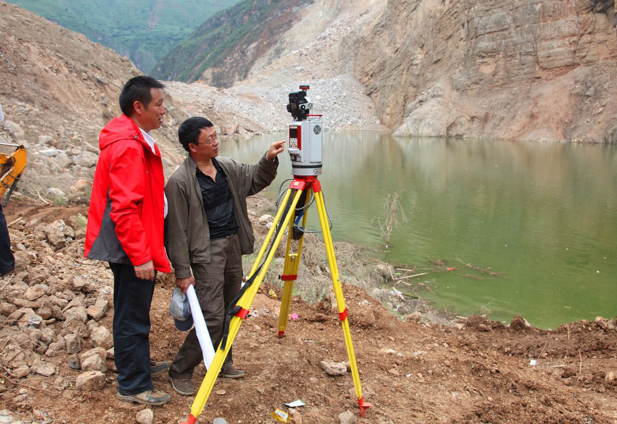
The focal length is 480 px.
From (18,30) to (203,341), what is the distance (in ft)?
59.9

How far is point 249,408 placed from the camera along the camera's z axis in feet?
8.21

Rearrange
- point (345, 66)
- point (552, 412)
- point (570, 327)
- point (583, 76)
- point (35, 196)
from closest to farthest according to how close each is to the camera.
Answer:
point (552, 412) → point (570, 327) → point (35, 196) → point (583, 76) → point (345, 66)

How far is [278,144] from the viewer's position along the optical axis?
8.57 ft

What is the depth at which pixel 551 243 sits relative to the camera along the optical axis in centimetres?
911

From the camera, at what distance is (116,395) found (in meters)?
2.39

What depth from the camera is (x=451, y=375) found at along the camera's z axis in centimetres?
325

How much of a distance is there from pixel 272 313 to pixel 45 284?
1710 mm

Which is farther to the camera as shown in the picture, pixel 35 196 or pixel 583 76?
pixel 583 76

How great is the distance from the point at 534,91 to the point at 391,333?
29941mm

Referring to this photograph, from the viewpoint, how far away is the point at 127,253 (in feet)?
7.14

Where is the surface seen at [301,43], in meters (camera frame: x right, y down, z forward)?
(-0.92, -20.66, 58.72)

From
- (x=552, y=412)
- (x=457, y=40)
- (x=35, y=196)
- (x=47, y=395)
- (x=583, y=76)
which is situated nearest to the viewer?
(x=47, y=395)

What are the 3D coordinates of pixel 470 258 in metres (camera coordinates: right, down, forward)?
(2.86, 0.81, 8.45)

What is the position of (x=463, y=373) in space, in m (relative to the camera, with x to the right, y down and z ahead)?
(1.07, 1.11, 3.29)

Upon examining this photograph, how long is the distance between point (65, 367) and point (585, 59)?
33.0m

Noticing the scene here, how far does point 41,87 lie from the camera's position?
552 inches

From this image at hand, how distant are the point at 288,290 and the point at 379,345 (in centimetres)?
118

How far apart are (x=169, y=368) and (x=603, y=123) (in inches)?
1138

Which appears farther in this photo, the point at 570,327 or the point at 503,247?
the point at 503,247

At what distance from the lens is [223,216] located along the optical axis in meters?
2.65

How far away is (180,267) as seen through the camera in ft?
8.02
